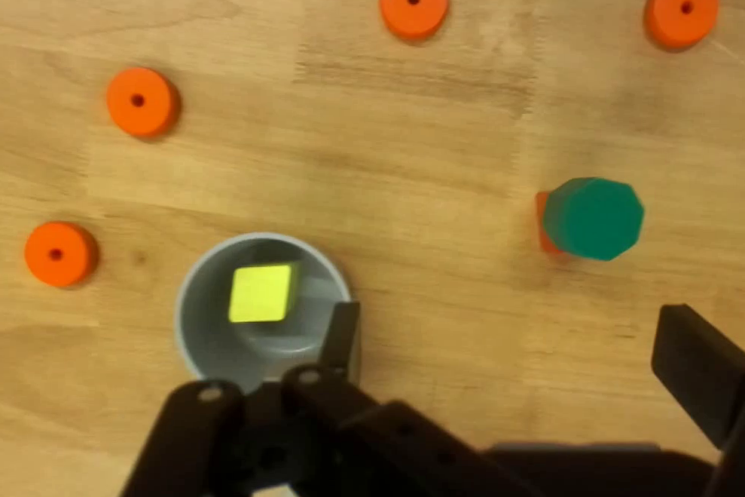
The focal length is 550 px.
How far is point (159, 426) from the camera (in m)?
0.098
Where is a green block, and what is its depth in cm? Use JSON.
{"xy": [593, 207], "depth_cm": 25.1}
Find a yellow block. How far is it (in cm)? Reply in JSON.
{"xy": [262, 288], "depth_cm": 28.4}
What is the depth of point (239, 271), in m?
0.283
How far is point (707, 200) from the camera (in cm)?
32.0
